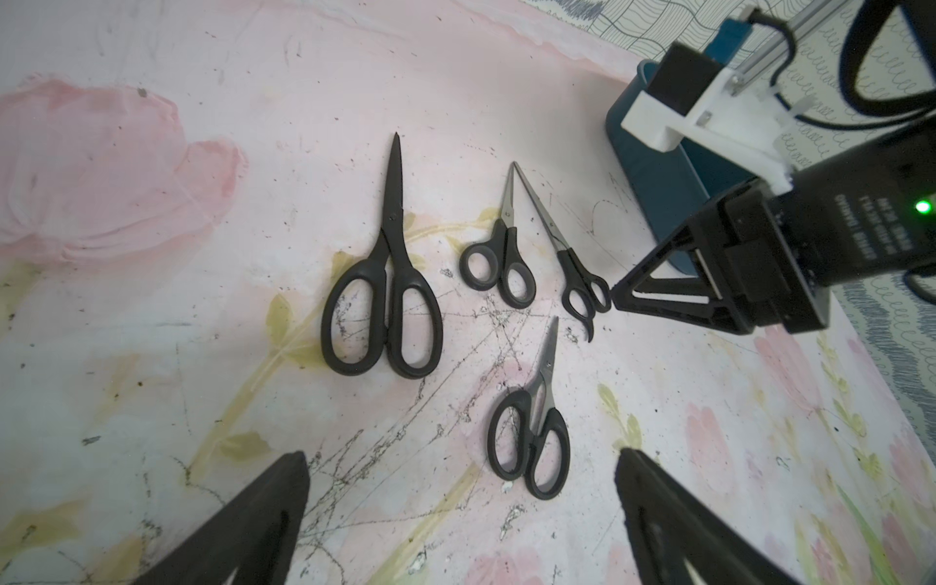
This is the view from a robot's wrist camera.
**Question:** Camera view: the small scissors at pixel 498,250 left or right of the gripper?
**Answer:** right

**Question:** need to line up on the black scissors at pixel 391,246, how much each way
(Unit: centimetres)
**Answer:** left by 4.6, up by 1.2

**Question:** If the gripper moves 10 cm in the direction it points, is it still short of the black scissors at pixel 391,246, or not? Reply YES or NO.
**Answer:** YES

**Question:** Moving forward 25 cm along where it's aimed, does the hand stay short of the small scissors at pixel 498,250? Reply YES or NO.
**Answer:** NO

